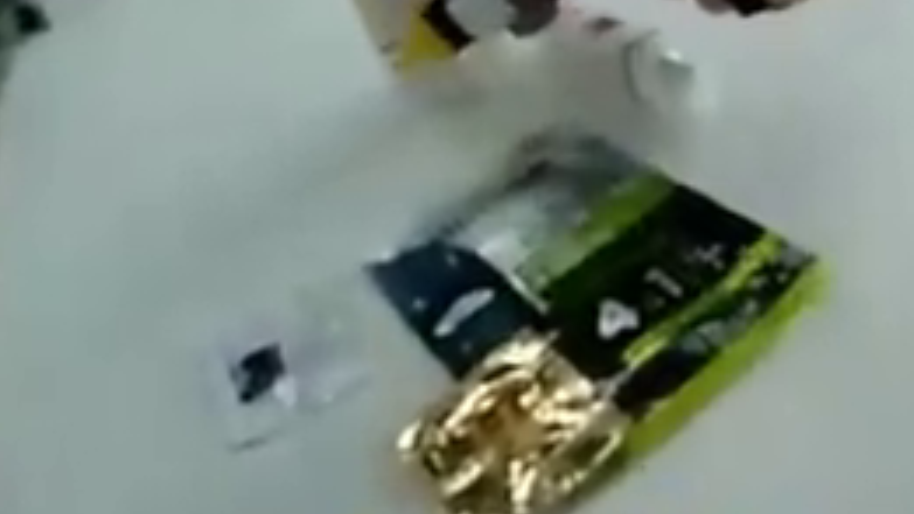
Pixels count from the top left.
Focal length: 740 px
measured depth of the gold foil packet at (530, 428) (cm) = 22.2
the gold foil packet at (530, 428) real width (cm) = 6.2
